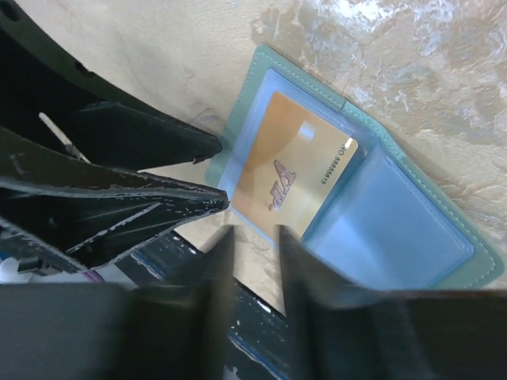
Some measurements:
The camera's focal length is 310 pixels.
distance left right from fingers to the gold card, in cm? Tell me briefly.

Roughly 2.3 centimetres right.

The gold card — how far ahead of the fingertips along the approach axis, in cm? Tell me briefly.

That'd be 4.5 centimetres.

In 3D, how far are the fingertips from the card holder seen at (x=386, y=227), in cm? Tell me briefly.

That's about 6.3 centimetres.

